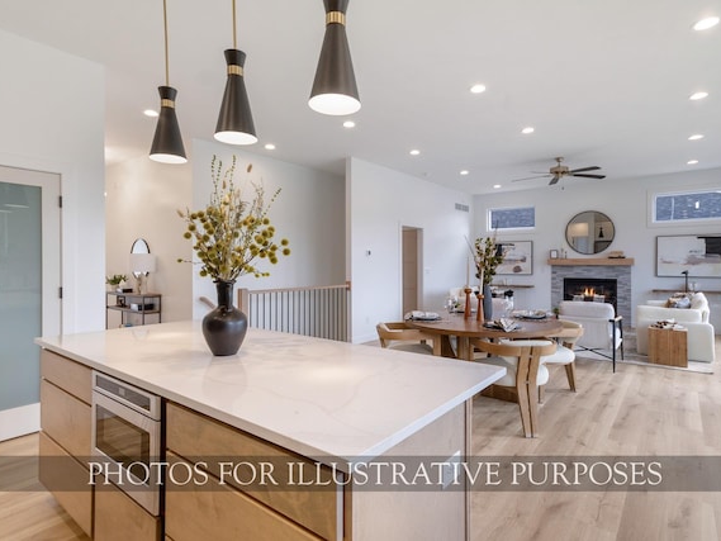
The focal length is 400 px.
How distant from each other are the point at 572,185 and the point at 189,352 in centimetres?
877

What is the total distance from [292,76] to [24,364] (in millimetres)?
3200

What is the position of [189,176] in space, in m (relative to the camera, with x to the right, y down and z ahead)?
(-2.30, -1.26, 5.46)

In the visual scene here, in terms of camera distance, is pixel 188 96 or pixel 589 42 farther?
pixel 188 96

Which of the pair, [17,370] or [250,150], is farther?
[250,150]

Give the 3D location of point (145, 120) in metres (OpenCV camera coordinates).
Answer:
(-2.55, -1.78, 4.83)

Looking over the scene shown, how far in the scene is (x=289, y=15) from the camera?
2.73m

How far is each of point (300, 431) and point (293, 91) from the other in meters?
3.70

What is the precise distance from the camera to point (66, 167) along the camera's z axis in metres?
3.32

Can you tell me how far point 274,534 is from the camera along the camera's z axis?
3.30ft

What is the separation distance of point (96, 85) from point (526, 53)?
142 inches

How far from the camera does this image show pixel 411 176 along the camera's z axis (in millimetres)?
7654

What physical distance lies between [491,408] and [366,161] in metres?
4.42

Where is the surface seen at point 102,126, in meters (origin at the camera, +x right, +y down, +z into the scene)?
(-2.24, -1.26, 3.55)

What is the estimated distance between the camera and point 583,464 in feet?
8.28

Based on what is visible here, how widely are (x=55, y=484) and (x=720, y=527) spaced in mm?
3265

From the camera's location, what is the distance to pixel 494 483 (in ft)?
7.71

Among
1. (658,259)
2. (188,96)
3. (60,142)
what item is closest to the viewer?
(60,142)

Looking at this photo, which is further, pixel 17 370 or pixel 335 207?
pixel 335 207

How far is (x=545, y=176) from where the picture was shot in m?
7.27

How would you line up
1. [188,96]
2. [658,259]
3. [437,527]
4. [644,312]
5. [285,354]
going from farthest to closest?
[658,259] → [644,312] → [188,96] → [285,354] → [437,527]

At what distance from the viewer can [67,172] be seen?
3334 millimetres

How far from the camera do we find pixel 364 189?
6.56 m
